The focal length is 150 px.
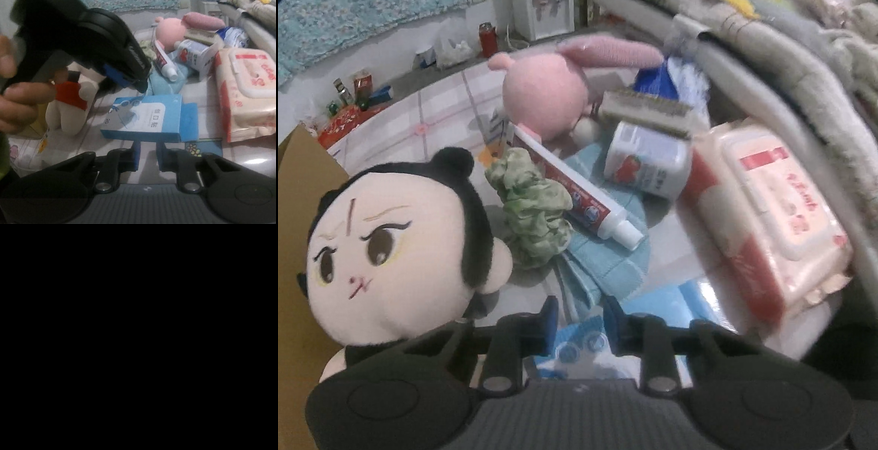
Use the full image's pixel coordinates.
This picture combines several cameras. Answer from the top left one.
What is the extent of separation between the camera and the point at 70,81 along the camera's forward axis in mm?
246

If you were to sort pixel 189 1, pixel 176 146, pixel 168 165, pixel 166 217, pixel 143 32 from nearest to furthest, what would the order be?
pixel 166 217 → pixel 168 165 → pixel 176 146 → pixel 143 32 → pixel 189 1

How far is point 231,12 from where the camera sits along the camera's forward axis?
1.090ft

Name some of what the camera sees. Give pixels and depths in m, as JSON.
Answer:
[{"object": "blue box", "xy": [145, 115], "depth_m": 0.214}]

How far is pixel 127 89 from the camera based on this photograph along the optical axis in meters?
0.312

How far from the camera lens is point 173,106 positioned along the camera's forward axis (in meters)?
0.209

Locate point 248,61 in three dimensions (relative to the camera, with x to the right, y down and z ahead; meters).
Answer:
(0.175, -0.081, 0.182)

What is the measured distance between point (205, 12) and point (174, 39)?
1249 millimetres

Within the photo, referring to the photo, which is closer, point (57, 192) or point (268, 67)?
point (57, 192)

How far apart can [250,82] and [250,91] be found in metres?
0.019

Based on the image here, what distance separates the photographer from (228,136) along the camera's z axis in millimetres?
154

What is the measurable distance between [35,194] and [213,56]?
1.009 feet

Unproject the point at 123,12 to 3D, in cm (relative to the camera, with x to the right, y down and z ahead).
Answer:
(-19.2, -123.3, 157.2)

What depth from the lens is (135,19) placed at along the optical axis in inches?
63.73

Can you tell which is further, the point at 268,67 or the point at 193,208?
the point at 268,67

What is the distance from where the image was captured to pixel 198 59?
0.240 meters

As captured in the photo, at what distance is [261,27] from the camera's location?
20.4 centimetres

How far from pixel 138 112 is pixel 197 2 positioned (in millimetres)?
1677
